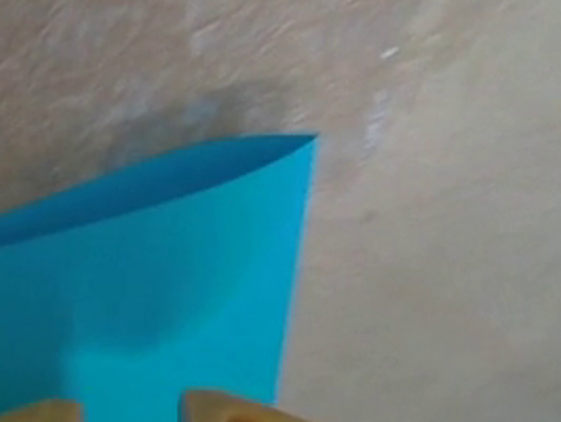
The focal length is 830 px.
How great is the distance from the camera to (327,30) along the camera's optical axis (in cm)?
11.0

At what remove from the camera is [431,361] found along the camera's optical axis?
0.626 feet

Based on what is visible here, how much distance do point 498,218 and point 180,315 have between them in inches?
3.43

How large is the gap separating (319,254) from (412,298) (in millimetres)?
39

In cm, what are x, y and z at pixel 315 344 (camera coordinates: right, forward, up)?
(0.5, 15.0, -2.3)

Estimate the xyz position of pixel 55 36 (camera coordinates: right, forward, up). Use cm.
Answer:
(-2.2, 7.9, 1.7)

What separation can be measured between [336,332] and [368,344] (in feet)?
0.045

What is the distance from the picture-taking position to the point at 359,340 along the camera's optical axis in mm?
161

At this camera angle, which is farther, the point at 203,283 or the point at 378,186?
the point at 378,186

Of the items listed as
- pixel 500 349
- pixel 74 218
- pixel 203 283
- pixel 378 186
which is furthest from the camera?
pixel 500 349

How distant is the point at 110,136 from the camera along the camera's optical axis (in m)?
0.091

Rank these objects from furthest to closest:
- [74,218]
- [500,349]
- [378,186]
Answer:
[500,349]
[378,186]
[74,218]

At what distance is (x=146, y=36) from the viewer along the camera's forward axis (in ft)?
0.287

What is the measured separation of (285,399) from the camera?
0.500 ft

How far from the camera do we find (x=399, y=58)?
4.91 inches

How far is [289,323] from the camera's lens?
0.140m

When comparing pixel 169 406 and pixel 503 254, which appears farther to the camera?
pixel 503 254

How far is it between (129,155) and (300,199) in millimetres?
33

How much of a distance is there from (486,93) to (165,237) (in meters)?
0.071

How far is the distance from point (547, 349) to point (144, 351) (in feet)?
0.526

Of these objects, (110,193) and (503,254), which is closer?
(110,193)

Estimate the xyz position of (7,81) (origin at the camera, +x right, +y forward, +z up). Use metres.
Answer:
(-0.027, 0.077, 0.013)

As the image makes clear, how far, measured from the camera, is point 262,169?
0.367 ft
